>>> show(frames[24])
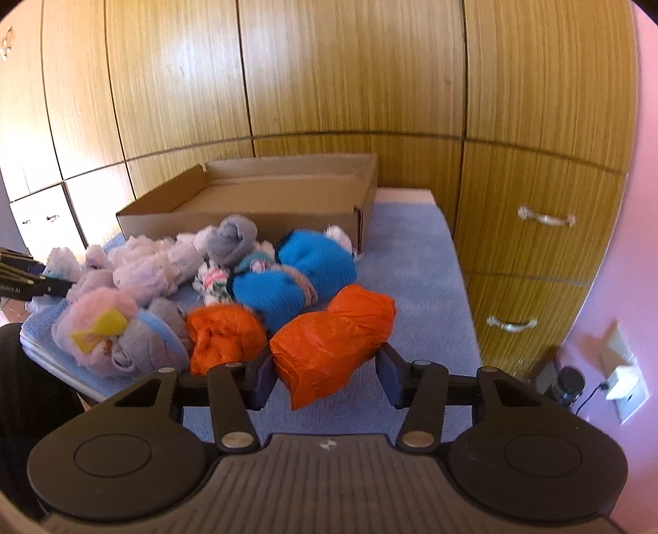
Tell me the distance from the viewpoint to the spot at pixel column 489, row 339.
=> 0.540 meters
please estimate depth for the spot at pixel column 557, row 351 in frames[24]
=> 0.517 meters
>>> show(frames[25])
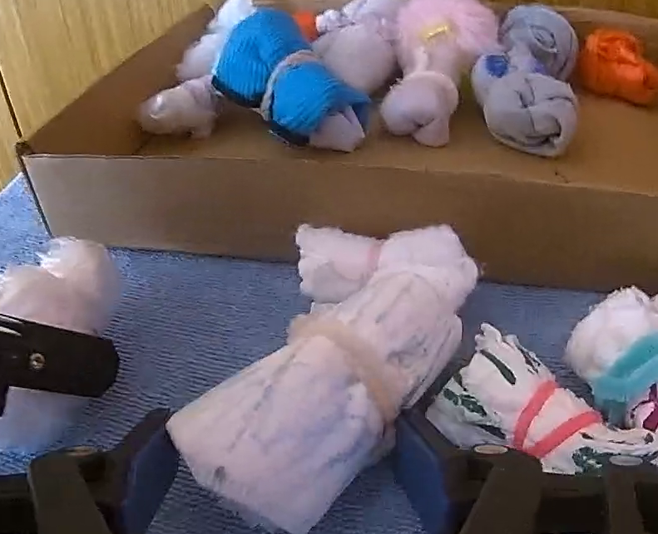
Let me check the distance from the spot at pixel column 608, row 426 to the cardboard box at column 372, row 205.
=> 0.105 meters
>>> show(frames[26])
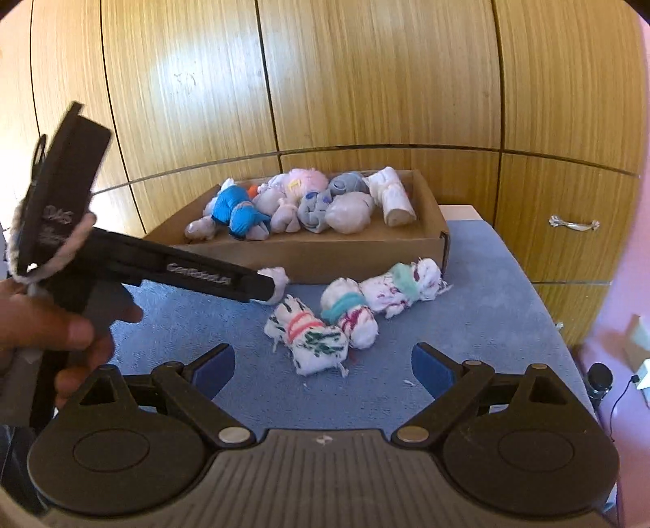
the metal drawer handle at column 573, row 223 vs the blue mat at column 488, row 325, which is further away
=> the metal drawer handle
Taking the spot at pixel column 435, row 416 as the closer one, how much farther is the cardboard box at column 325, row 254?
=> 0.181 meters
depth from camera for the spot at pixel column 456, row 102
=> 0.328 meters
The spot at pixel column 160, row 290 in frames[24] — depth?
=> 0.209 meters
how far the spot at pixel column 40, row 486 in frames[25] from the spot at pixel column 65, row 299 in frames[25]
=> 0.103 meters
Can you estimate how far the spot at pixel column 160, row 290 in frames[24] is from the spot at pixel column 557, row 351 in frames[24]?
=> 0.712 meters
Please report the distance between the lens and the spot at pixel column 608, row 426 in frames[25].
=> 0.137 meters
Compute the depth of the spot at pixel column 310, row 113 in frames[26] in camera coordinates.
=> 0.377 meters
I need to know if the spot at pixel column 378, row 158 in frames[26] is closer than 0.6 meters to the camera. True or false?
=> true
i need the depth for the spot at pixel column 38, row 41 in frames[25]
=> 0.443 meters
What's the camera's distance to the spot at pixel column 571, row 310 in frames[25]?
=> 0.199 meters
